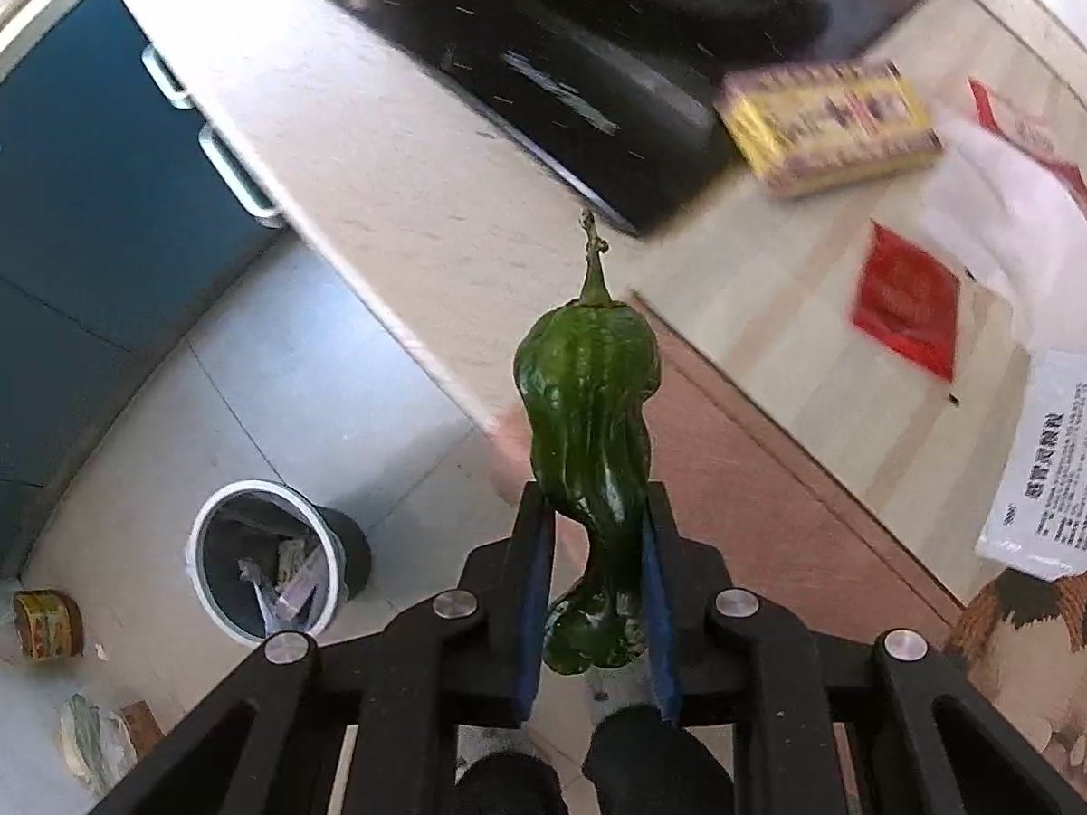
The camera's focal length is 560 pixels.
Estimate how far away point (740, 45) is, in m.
0.296
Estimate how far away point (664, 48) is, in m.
0.291
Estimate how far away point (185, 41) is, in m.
0.294
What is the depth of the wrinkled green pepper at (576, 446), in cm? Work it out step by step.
Physical size ≈ 2.4 cm
Opposite edges: (530, 452), (649, 439)
Size in pixels = sqrt((649 - 530)^2 + (452 - 439)^2) = 120 px
Depth = focal length * physical size / size in pixels = 560 * 2.4 / 120 = 11.2 cm
